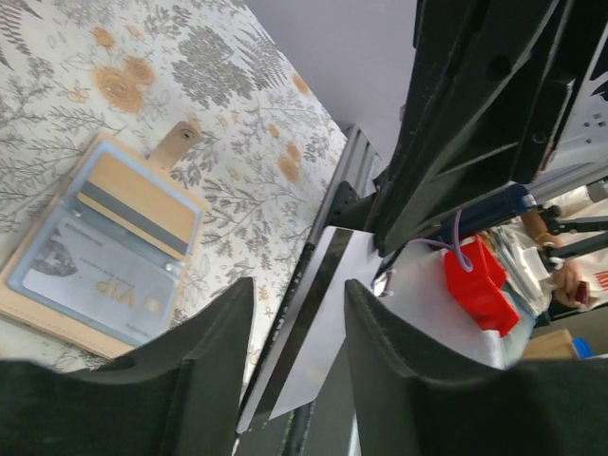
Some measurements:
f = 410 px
- need distance the surface at (244, 356) to the surface at (590, 141)
Answer in a sentence.
- My estimate is 45 cm.
- need distance the surface at (598, 335) to the surface at (471, 179)
Answer in a sentence.
- My estimate is 344 cm.
- need distance the surface at (389, 64) to the surface at (335, 223)
Answer in a sentence.
- My estimate is 35 cm.
- Tell me the distance between the camera and the surface at (335, 223). Answer in a sentence.
- Its depth is about 51 cm.
